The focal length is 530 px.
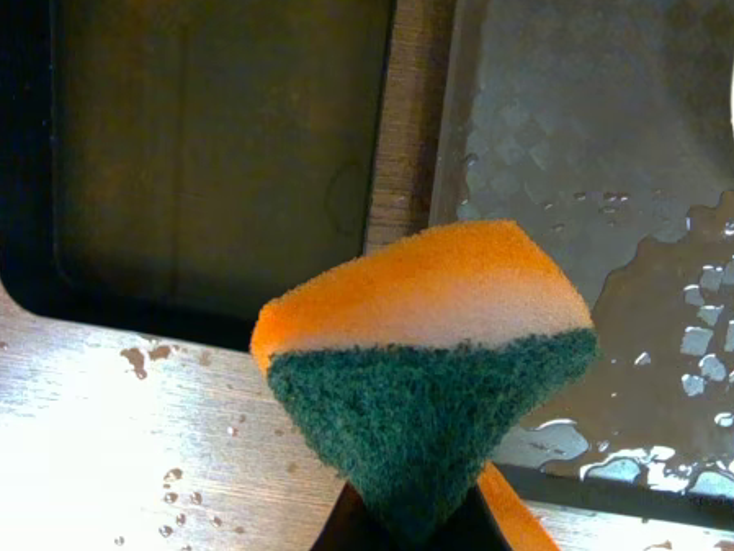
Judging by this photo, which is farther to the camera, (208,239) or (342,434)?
(208,239)

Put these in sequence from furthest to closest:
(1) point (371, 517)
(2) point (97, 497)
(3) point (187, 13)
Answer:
(2) point (97, 497) > (3) point (187, 13) > (1) point (371, 517)

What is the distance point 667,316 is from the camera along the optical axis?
27.4 cm

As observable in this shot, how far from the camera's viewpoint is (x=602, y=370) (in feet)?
0.94

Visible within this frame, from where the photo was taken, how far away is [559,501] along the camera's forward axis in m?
0.30

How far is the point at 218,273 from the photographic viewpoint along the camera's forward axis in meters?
0.31

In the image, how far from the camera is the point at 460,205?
0.917 ft

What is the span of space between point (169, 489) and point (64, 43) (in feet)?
0.89

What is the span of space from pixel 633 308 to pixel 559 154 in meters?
0.09

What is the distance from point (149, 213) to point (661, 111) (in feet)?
0.91

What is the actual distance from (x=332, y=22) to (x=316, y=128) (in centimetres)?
5.3

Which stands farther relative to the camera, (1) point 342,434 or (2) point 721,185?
(2) point 721,185

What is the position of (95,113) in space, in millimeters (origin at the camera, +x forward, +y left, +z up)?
(301, 147, 88)

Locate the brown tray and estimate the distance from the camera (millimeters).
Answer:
(579, 146), 262 millimeters

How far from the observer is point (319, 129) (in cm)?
28.2

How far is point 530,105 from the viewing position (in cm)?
26.2

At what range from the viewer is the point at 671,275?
0.27 metres

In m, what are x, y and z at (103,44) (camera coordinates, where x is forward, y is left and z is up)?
(0.292, 0.138, 0.122)

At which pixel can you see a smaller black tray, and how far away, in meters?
(187, 146), 0.297 meters
